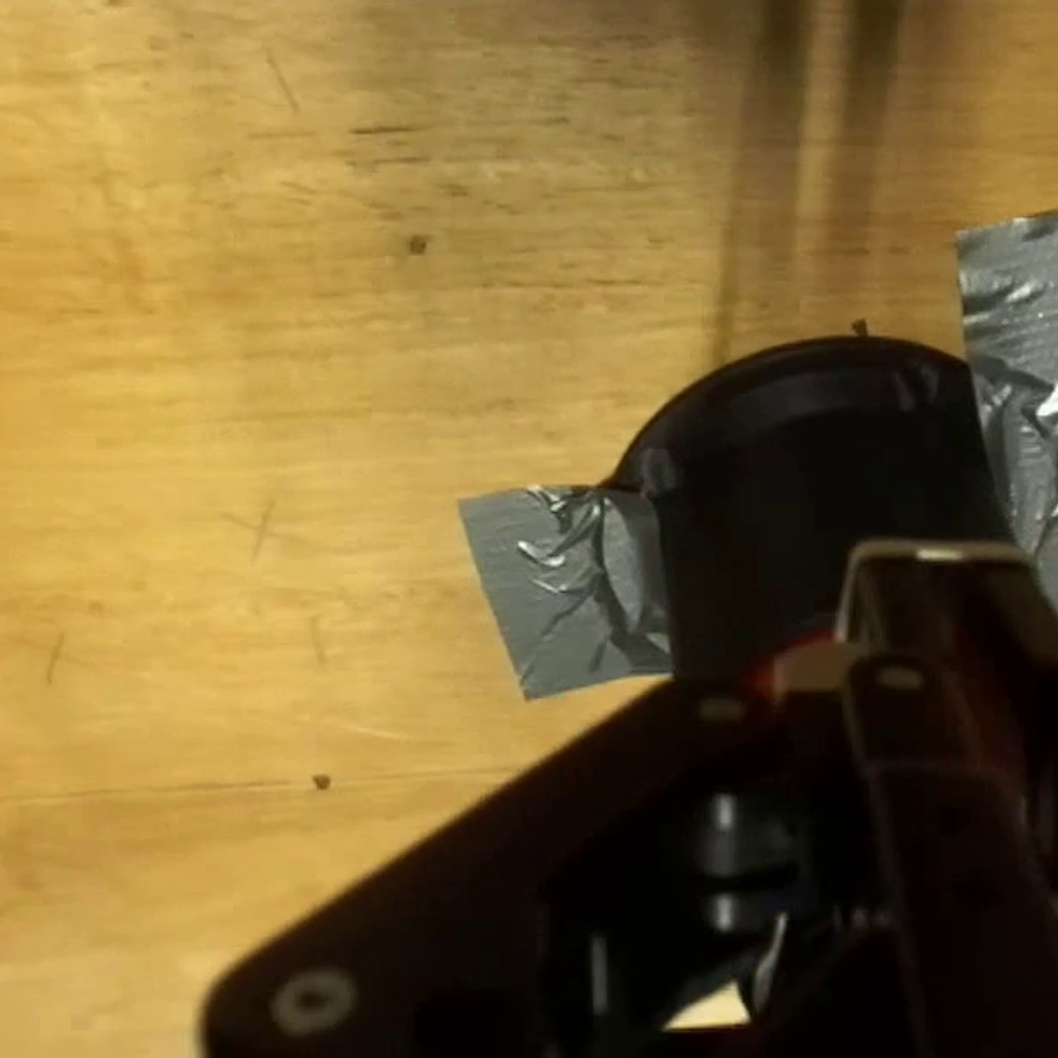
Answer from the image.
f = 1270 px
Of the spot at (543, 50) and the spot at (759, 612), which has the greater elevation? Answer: spot at (759, 612)
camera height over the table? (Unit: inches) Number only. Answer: 8.8
